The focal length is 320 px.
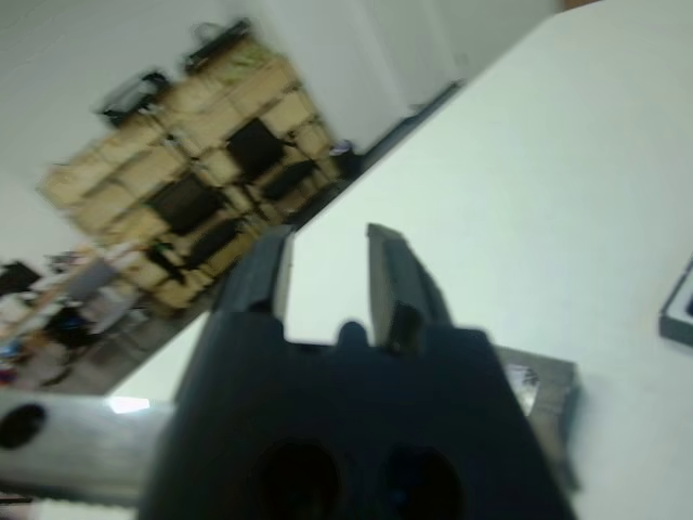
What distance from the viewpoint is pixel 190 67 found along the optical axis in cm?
226.1

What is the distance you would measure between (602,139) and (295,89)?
2565mm

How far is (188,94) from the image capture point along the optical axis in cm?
232.9

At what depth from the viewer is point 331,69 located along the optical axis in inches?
94.44

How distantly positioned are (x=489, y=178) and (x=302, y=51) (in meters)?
2.356

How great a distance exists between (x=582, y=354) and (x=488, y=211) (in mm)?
212

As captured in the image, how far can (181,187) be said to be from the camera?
7.187ft

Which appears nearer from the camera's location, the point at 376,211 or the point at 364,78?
the point at 376,211

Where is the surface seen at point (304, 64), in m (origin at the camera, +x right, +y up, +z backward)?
(-0.166, 1.438, -2.328)

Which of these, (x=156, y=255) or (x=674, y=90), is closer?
(x=674, y=90)

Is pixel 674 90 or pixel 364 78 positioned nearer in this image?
pixel 674 90

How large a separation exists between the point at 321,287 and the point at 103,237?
2568mm

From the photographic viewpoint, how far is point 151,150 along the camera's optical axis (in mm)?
2345

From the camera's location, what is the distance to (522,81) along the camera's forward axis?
61.0cm

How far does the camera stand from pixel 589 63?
0.511 meters

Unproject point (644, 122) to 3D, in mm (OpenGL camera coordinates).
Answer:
(350, 153, -341)

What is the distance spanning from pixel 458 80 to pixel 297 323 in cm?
296.6

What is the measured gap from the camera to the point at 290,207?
8.604 feet

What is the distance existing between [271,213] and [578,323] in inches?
97.47

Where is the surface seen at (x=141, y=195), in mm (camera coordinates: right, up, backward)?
(-1408, 499, -2413)

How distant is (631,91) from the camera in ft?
1.295

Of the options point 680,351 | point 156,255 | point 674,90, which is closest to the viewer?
point 680,351

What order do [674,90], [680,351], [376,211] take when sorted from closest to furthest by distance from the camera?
[680,351], [674,90], [376,211]
